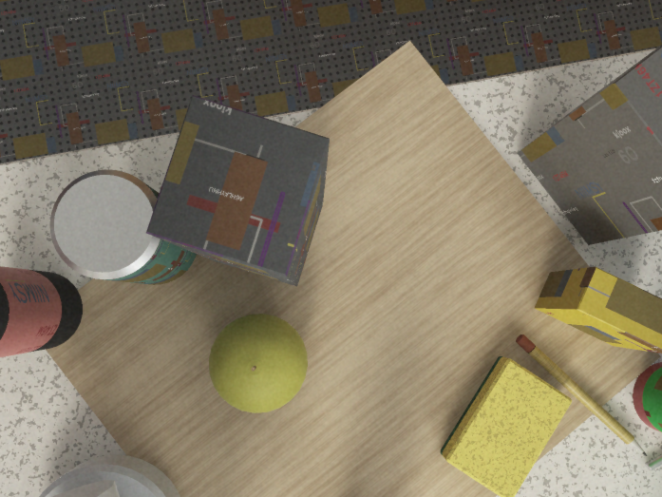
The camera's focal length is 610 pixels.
The box located at [612, 310] sits 40.8 centimeters from the camera.
In the real scene, the pen located at [578, 392] and the box located at [612, 310] are separated by 9.8 centimeters, point to point.
Relative to the camera, the point at [153, 200] sits at a depth of 36.7 centimeters.
Along the camera's viewing axis, the pen located at [578, 392] is 47.5 centimeters out.
From the point at [93, 372] to the point at [661, 236] it is 47.1 centimeters.
The estimated depth of the point at [379, 275] from the camera is 48.7 centimeters.
The distance separating the point at [379, 275] and the point at [501, 398] is roughly 13.3 centimeters.
Measured point to point, the point at [153, 200] and the point at [635, 397] are 39.8 centimeters apart.
